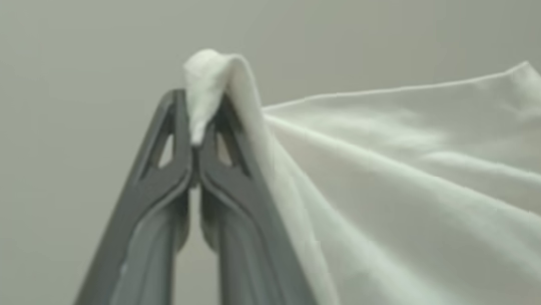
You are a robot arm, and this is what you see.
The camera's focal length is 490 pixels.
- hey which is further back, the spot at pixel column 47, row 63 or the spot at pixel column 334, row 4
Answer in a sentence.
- The spot at pixel column 334, row 4 is the more distant one.
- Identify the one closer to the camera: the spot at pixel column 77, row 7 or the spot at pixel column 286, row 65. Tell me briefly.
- Should be the spot at pixel column 77, row 7.
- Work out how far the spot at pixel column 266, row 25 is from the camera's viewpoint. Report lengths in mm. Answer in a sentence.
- It's roughly 515 millimetres from the lens.
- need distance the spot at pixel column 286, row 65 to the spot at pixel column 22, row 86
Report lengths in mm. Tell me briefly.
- Somewhere around 277 millimetres.
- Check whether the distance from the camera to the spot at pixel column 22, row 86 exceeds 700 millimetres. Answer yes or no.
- no
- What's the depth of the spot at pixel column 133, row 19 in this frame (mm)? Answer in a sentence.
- I'd say 472 millimetres.
